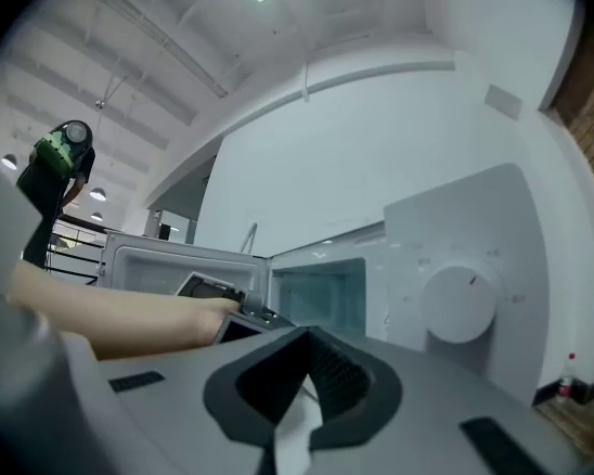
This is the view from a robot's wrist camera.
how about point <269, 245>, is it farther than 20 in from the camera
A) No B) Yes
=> B
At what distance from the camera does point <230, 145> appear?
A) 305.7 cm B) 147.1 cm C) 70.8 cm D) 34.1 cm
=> B
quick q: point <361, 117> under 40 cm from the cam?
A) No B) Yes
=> A
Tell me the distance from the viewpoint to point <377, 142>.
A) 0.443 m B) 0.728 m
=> B
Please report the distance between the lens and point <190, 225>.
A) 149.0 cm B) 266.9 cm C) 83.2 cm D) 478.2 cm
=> D
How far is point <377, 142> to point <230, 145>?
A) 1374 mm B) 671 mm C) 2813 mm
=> A
